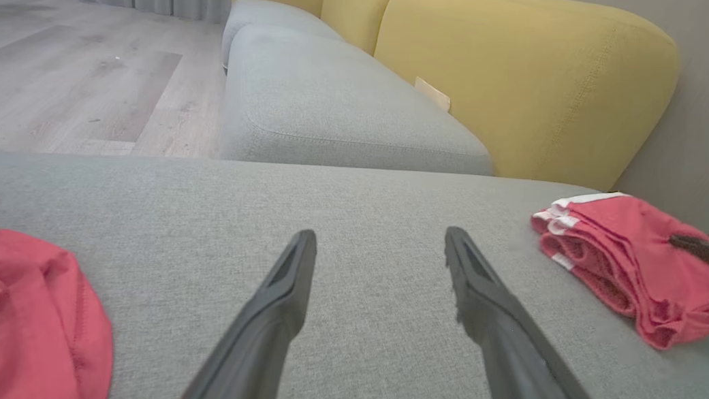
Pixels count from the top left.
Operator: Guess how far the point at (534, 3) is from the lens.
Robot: 0.762 m
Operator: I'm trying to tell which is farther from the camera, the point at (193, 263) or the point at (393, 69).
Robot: The point at (393, 69)
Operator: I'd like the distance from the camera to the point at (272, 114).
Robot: 0.599 m
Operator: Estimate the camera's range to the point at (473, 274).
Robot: 0.081 m
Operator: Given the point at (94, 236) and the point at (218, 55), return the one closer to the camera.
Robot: The point at (94, 236)
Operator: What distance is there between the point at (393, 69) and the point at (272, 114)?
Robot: 0.902 m
